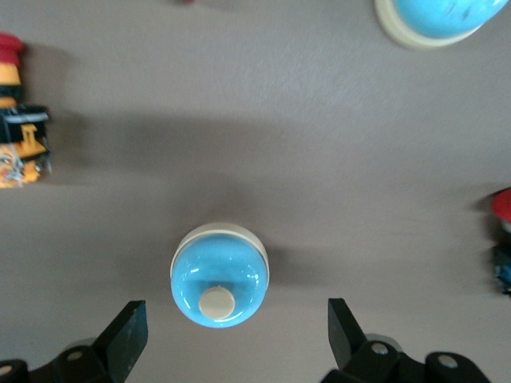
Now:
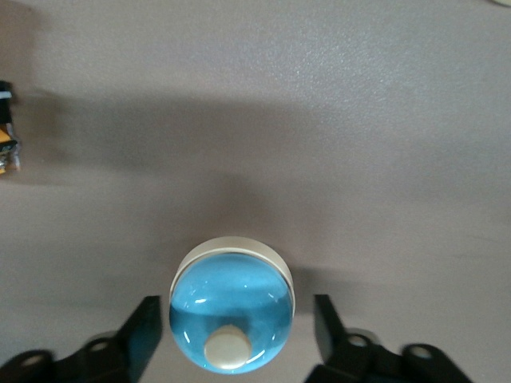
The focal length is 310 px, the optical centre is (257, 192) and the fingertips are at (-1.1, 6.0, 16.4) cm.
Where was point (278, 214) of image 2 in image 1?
[254, 204]
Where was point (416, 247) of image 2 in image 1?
[362, 227]
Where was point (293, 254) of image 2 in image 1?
[267, 235]
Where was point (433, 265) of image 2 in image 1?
[375, 241]
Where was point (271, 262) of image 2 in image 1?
[249, 241]
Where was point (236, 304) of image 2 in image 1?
[223, 272]
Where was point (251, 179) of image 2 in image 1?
[233, 178]
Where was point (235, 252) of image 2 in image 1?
[222, 233]
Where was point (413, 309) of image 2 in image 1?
[362, 276]
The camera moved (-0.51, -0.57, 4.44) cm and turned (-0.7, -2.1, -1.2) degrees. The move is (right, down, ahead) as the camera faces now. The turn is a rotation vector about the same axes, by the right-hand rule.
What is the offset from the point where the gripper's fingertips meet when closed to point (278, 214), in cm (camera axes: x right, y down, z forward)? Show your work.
In image 1: (254, 204)
Lens distortion: small
With the camera's turn undone = (254, 204) rotated by (0.7, 2.1, 1.2) degrees = (265, 200)
Parallax in y = 200 - 214 = -14 px
Pixels from centre = 200 - 192 = 8 px
Depth = (focal length * move down - pixels from centre * move ahead) / parallax = (310 * (-0.57) - 8 * 4.44) / (-14) = (-176.7 - 35.52) / (-14) = -212.22 / (-14) = 15.2 cm
Right of the camera = (x - centre x) * depth / focal length = (278 - 257) * 15.2 / 310 = 1.0 cm
Down from the camera = (y - centre y) * depth / focal length = (214 - 192) * 15.2 / 310 = 1.1 cm
From the fingertips = (right, down, depth) - fingertips = (1.0, 1.1, 15.2) - (-1.1, 6.0, 16.4) = (2.1, -4.9, -1.2) cm
Is that point where the fingertips would close? no
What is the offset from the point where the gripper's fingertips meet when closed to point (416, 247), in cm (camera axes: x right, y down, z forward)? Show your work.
In image 1: (362, 227)
Lens distortion: small
With the camera's turn undone = (362, 227) rotated by (0.7, 2.1, 1.2) degrees = (374, 226)
Parallax in x = 374 - 416 = -42 px
Pixels from centre = 374 - 257 = 117 px
Depth = (focal length * move right - pixels from centre * move ahead) / parallax = (310 * (-0.51) - 117 * 4.44) / (-42) = (-158.1 - 519.48) / (-42) = -677.58 / (-42) = 16.1 cm
Right of the camera = (x - centre x) * depth / focal length = (416 - 257) * 16.1 / 310 = 8.3 cm
Down from the camera = (y - centre y) * depth / focal length = (247 - 192) * 16.1 / 310 = 2.9 cm
From the fingertips = (right, down, depth) - fingertips = (8.3, 2.9, 16.1) - (-1.1, 6.0, 16.4) = (9.4, -3.1, -0.3) cm
Is that point where the fingertips would close? no
